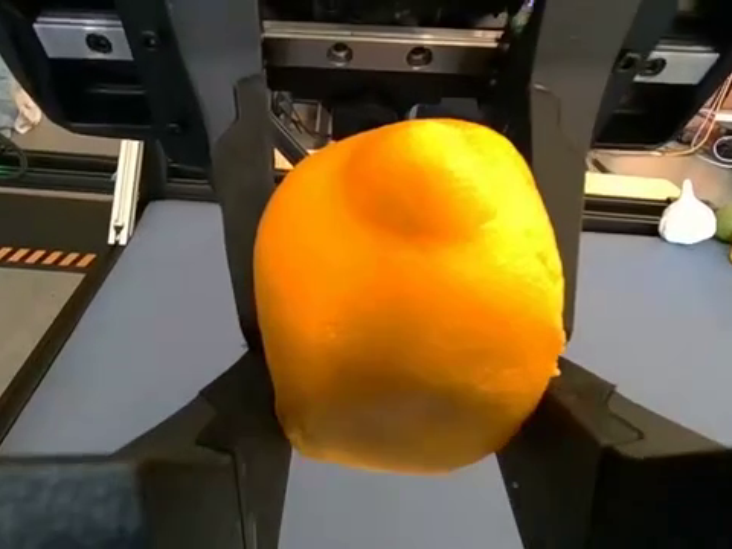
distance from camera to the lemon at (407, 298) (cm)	6.5
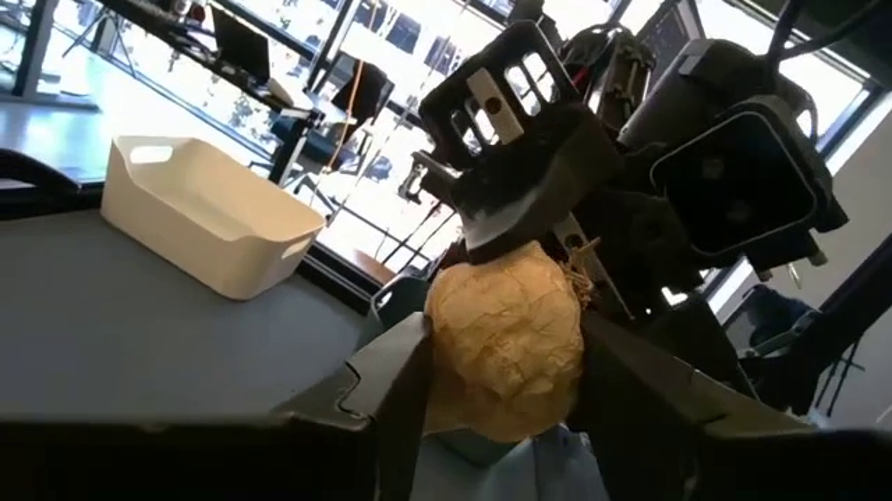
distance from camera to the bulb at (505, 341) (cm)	8.9
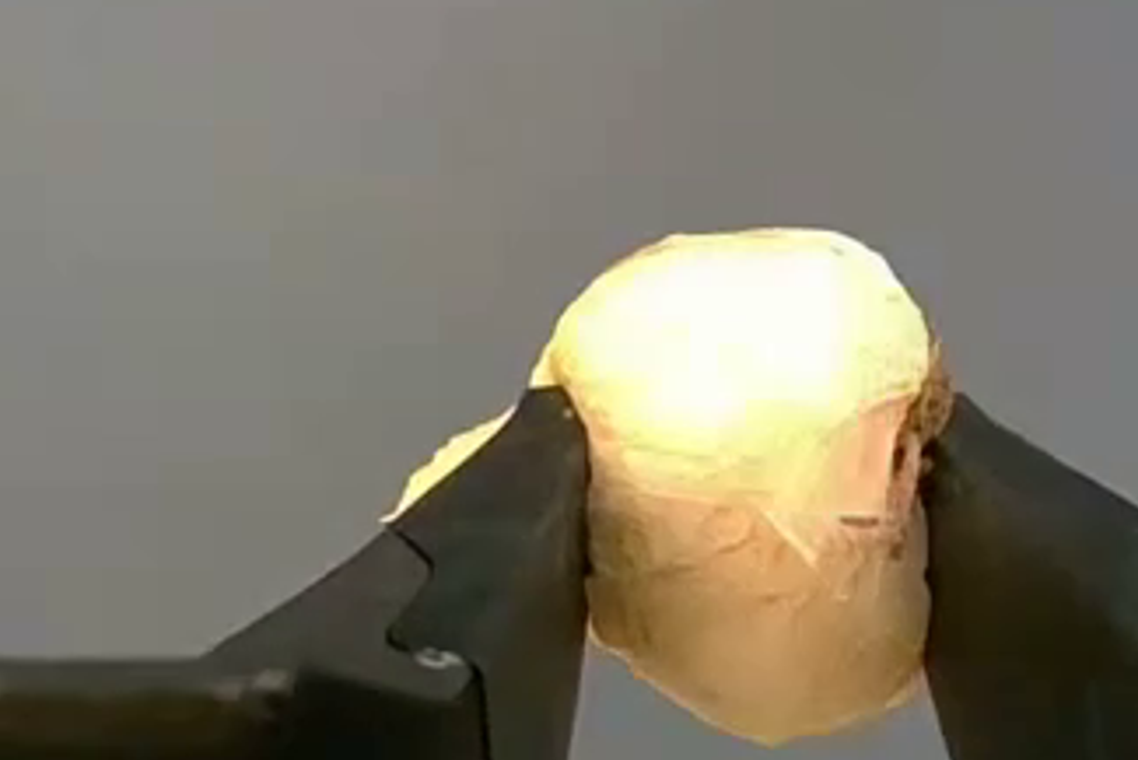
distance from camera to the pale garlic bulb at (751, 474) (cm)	8.7
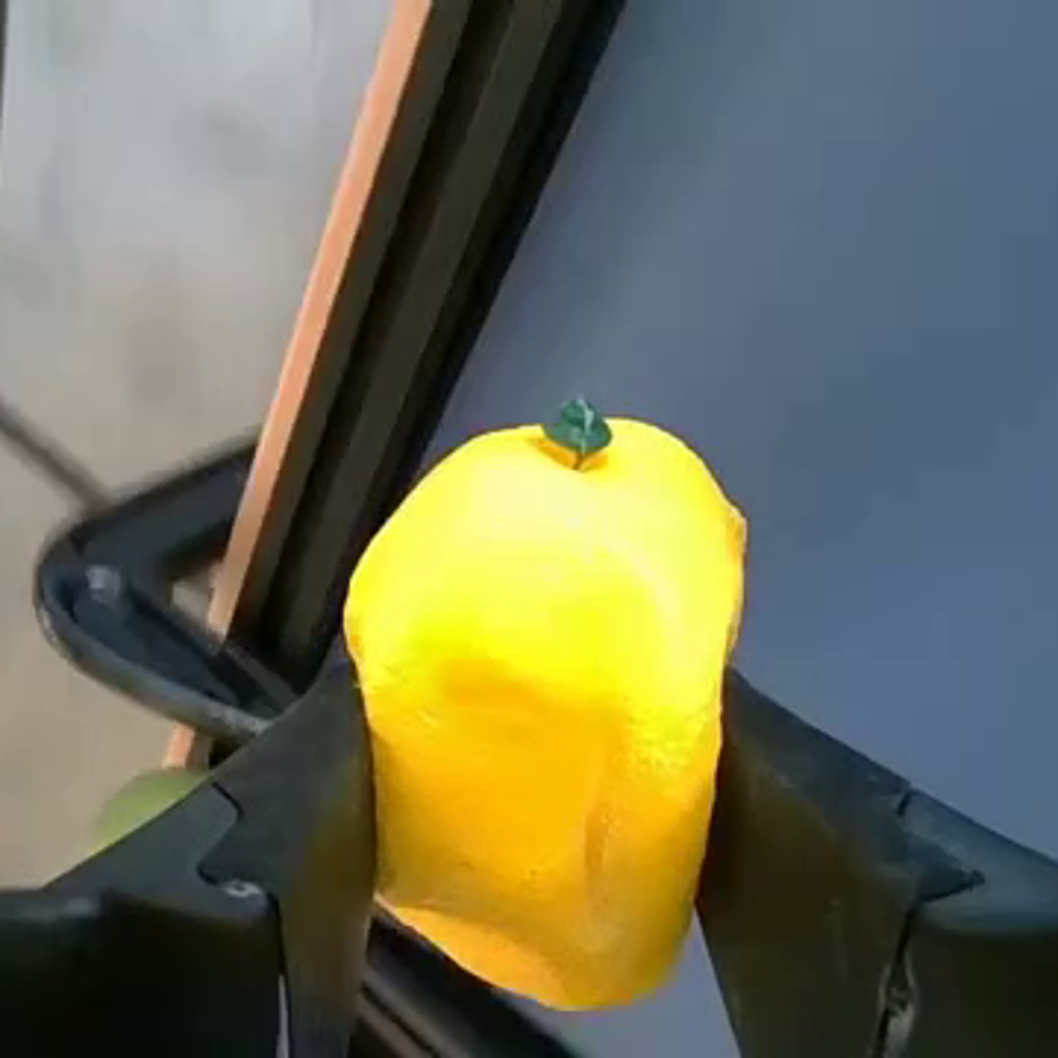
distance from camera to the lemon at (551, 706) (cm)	8.1
